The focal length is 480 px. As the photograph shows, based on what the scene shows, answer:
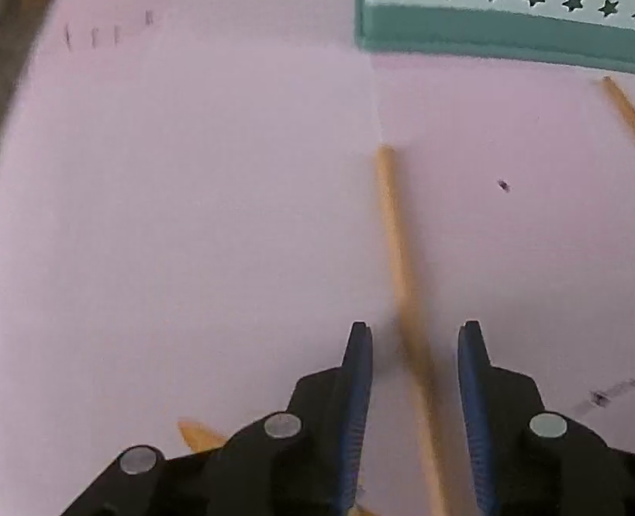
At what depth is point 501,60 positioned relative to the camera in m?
0.19

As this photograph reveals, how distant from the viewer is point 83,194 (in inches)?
6.56

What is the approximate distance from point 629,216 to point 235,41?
184 mm

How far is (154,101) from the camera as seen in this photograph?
0.612ft

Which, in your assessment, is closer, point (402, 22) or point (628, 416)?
point (628, 416)

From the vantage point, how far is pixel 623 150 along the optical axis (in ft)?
0.54

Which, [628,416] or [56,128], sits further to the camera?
[56,128]

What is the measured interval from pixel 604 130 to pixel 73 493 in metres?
0.24

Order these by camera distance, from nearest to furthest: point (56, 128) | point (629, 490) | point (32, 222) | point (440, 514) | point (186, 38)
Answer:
point (629, 490) → point (440, 514) → point (32, 222) → point (56, 128) → point (186, 38)

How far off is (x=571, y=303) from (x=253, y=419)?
0.337ft

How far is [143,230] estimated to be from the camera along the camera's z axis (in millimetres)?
157

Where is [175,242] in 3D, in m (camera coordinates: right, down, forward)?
(-0.048, -0.005, 0.155)

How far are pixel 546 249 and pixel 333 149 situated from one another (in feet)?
0.27

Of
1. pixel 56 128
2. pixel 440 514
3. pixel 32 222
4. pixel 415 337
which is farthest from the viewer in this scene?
pixel 56 128

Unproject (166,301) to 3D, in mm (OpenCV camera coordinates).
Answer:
(-48, 14, 145)

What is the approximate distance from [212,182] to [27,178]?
0.09 metres

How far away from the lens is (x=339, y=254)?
0.15m

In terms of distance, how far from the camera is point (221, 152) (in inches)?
6.73

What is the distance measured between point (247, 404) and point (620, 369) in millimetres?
112

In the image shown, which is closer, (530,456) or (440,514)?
(530,456)

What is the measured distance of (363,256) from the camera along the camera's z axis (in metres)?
0.15

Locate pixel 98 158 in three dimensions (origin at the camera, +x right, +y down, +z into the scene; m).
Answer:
(-0.089, -0.037, 0.174)

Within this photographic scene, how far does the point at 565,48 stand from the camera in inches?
7.17
